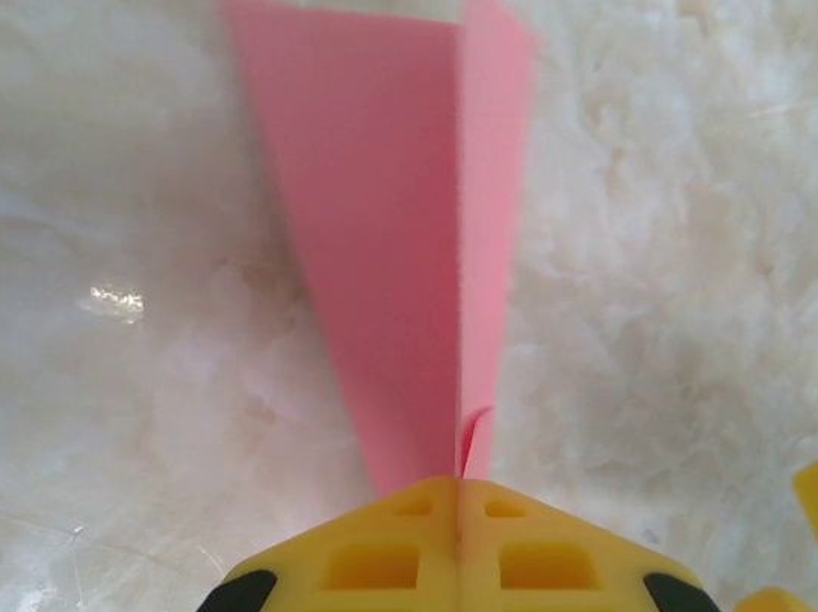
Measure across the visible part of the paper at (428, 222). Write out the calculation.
True size ~ 14.5 cm
Edge pixels: (375, 16), (488, 453)
Apparent size = sqrt((488 - 375)**2 + (453 - 16)**2) = 451 px
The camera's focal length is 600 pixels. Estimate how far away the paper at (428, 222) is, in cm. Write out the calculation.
Distance = focal length * true size / apparent size = 600 * 14.5 / 451 = 19.3 cm
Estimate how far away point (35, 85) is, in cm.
12.7
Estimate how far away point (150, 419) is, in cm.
14.4
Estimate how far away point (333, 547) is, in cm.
7.0
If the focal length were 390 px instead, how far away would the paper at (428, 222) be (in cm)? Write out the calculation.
Distance = focal length * true size / apparent size = 390 * 14.5 / 451 = 12.5 cm
